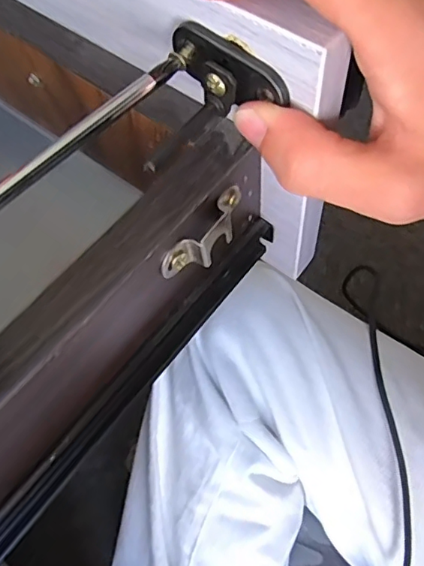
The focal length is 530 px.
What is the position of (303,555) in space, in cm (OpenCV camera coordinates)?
(8.1, 23.8, 47.1)

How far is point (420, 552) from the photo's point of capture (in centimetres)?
39.2

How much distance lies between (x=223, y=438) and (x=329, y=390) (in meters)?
0.084

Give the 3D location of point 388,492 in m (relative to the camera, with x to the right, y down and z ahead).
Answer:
(0.128, 0.151, 0.382)

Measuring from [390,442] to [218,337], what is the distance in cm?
14.7

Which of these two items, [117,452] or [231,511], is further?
[117,452]

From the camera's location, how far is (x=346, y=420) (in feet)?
1.265

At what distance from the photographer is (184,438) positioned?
423 mm

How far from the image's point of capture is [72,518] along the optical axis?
1.870 feet

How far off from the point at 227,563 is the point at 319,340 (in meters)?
0.183

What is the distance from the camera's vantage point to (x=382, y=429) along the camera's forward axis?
38.5cm

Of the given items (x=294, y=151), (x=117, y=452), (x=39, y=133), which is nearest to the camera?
(x=294, y=151)

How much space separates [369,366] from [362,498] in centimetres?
9.5

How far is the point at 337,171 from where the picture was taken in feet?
0.493

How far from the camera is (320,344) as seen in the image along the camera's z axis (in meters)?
0.392

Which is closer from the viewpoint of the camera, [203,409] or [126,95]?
[126,95]

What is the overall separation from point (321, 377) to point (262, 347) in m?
0.048

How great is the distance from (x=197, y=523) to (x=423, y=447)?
18.0cm

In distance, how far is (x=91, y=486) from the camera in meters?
0.583

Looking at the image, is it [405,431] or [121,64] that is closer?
[121,64]

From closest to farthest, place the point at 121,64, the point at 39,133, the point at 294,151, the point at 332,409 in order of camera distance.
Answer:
the point at 294,151, the point at 121,64, the point at 39,133, the point at 332,409

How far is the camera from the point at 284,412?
1.281 ft

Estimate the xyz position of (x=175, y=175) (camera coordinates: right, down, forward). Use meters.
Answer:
(-0.012, -0.035, 0.172)
